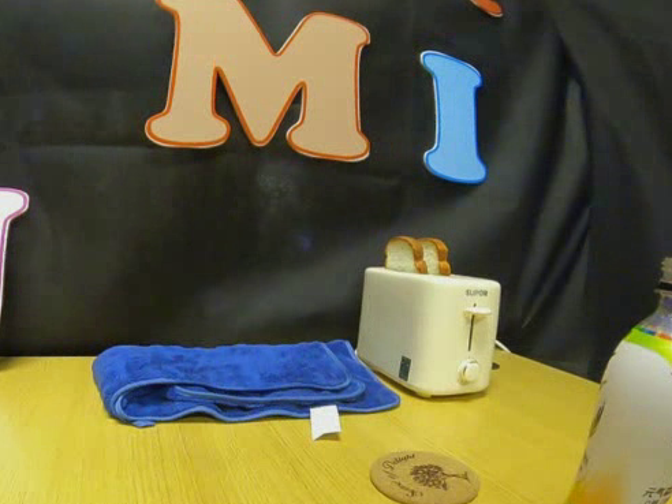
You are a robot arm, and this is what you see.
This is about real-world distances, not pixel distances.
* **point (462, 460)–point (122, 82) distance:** 0.647 meters
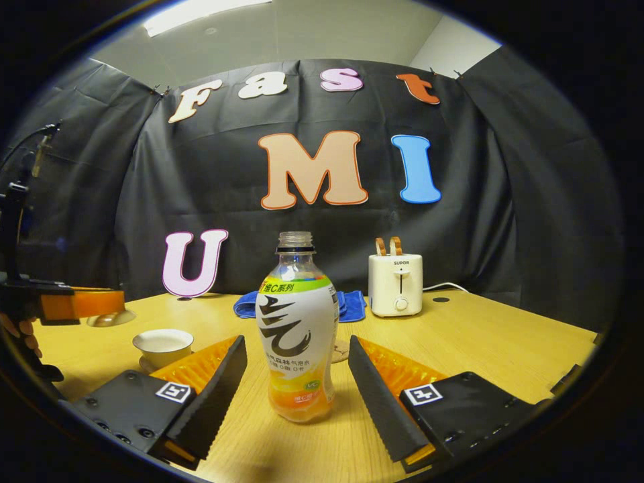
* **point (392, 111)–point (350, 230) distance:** 0.627 meters
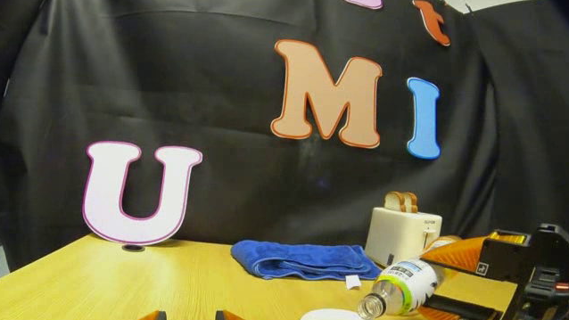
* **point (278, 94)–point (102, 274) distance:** 0.642 meters
